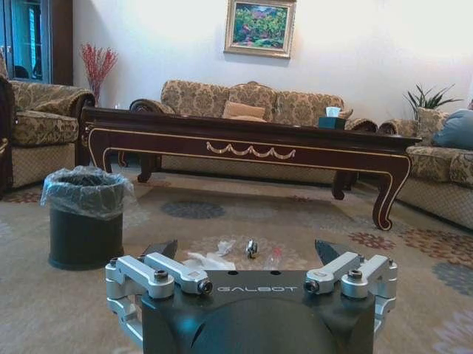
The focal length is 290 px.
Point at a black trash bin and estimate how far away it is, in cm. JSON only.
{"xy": [84, 197], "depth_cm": 83.8}
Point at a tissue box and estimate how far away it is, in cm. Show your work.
Location: (326, 122)
Edge pixels: (319, 122), (344, 123)
Apparent size = sqrt((344 - 319)^2 + (123 - 122)^2) = 25 px
True size: about 16.2 cm
Distance = focal length * true size / apparent size = 290 * 16.2 / 25 = 187.9 cm
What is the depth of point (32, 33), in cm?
315.4
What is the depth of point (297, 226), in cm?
150.8
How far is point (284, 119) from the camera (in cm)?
316.7
